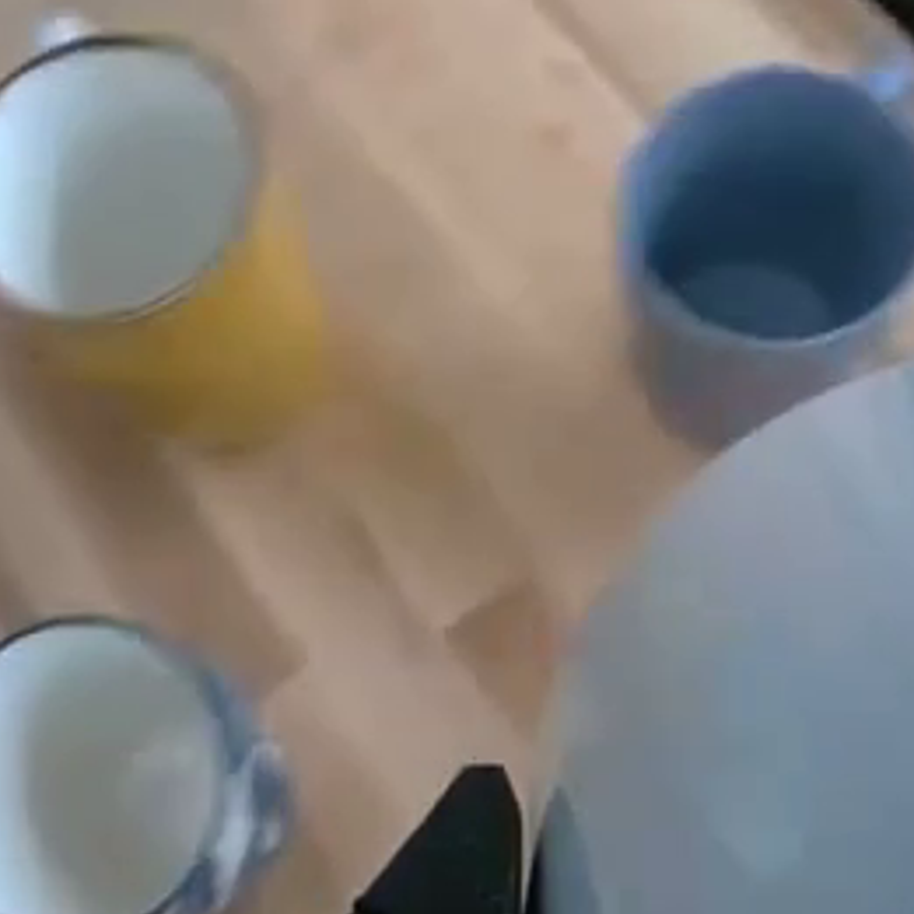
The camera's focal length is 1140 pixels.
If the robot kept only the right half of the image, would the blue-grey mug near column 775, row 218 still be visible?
Yes
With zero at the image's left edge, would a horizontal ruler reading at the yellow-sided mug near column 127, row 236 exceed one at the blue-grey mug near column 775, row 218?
No
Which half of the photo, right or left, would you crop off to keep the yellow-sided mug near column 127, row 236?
Right
